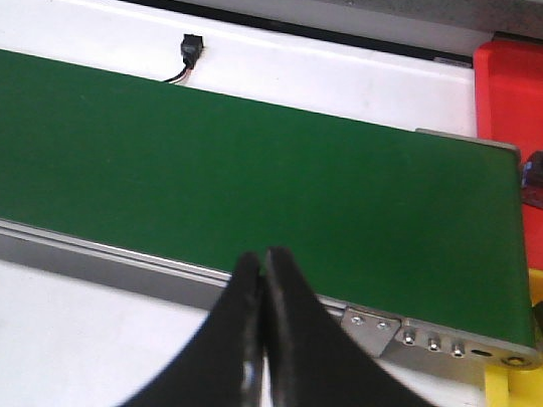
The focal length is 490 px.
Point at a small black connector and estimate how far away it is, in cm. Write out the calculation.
Pixel: (192, 45)
Opposite edges: (192, 35), (192, 68)
Span in the image = 68 − 35 = 33 px
True span ≈ 3.5 cm
Distance from the camera = focal length × true span / span in the image = 490 × 3.5 / 33 = 52.0 cm
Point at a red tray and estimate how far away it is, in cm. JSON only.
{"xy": [529, 85], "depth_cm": 49.1}
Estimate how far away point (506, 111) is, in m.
0.476
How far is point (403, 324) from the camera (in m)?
0.281
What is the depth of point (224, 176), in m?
0.341
